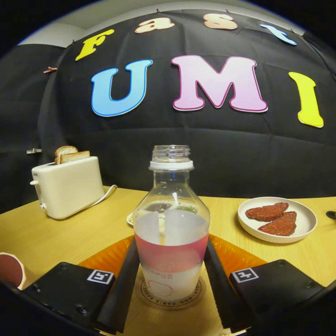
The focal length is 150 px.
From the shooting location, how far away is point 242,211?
0.33 metres

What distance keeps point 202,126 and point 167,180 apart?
44.4cm

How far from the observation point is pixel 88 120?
2.065 feet

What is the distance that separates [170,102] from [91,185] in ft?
1.38

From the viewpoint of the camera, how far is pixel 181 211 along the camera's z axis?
9.6cm

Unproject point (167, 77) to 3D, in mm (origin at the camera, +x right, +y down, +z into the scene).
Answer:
(-5, -399, 491)

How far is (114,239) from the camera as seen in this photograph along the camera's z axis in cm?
25.8

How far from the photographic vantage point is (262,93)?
40.7 centimetres

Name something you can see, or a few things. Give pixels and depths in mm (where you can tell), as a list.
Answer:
- bottle (170, 233): 91 mm
- round coaster (170, 303)

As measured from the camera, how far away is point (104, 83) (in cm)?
56.9

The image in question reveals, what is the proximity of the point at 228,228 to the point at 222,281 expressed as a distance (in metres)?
0.26

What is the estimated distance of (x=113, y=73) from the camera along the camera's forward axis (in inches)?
21.57

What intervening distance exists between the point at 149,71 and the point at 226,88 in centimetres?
31.6

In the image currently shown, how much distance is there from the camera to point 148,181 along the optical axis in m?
0.59

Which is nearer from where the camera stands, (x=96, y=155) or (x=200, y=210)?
(x=200, y=210)

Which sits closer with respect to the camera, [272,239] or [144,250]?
[144,250]

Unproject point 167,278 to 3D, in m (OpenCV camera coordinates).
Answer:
(-0.002, 0.103, 0.093)

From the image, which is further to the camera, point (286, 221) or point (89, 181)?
point (89, 181)
